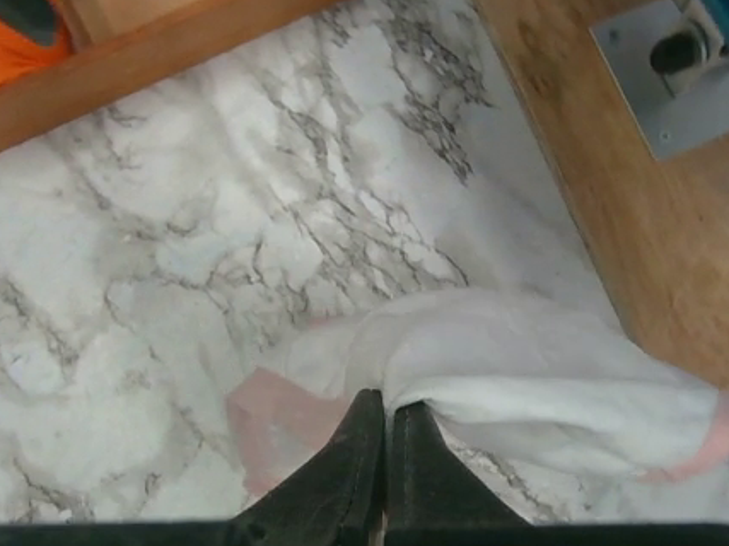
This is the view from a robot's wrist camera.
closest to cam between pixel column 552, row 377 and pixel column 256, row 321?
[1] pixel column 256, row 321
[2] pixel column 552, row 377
[2] pixel column 552, row 377
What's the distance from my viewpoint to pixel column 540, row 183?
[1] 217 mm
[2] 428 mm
[2] 428 mm
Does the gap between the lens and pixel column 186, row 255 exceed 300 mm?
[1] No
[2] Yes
[2] Yes
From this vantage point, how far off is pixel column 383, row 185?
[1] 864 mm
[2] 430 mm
[2] 430 mm
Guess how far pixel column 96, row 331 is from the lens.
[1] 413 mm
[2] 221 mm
[1] 413 mm
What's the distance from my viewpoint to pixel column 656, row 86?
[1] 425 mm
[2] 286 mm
[1] 425 mm
